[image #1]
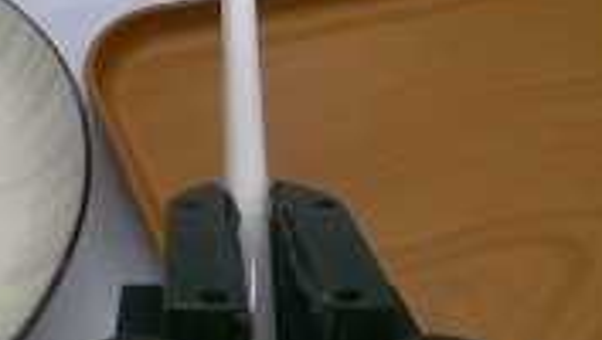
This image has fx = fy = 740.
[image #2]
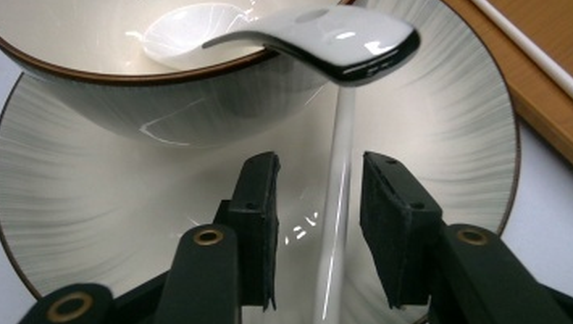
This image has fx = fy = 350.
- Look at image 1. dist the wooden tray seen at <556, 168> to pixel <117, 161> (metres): 0.139
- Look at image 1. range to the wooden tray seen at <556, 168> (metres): 0.251
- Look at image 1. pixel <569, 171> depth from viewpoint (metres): 0.251
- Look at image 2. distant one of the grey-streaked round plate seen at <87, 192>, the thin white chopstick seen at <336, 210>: grey-streaked round plate
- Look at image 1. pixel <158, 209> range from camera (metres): 0.202
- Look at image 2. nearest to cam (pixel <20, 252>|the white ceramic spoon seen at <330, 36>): white ceramic spoon seen at <330, 36>
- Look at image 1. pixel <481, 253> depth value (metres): 0.221
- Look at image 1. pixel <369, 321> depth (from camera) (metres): 0.078
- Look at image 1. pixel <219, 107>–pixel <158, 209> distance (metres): 0.047
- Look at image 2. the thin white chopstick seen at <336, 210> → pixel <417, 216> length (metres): 0.027
